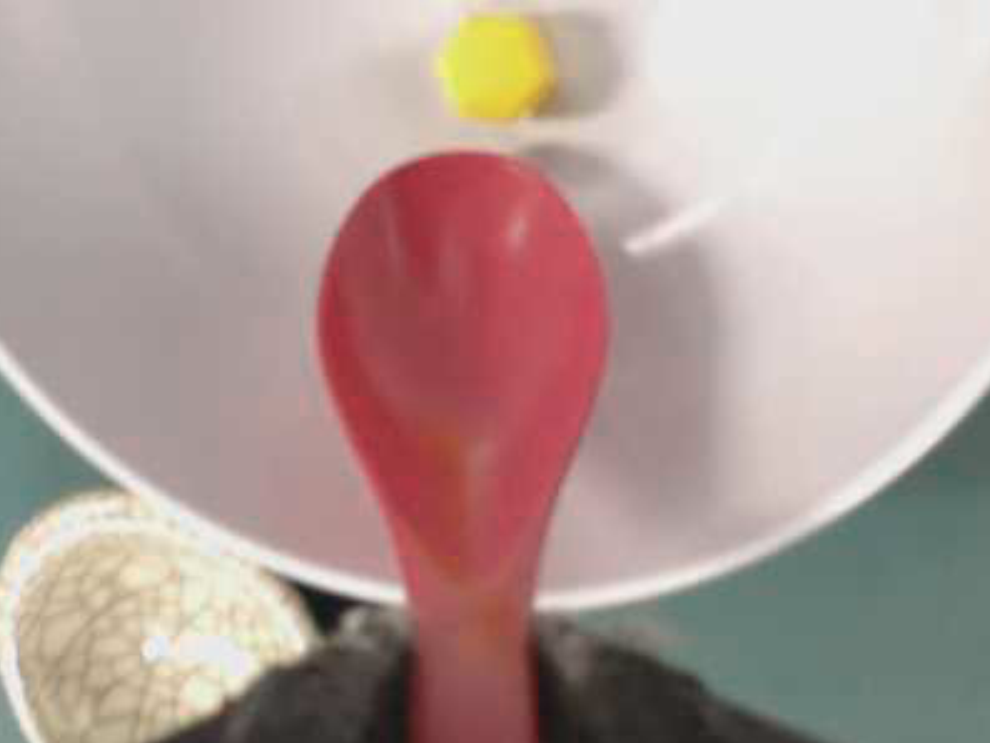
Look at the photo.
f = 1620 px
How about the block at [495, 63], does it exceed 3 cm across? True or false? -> False
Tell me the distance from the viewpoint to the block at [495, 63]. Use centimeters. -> Roughly 20.9 cm.
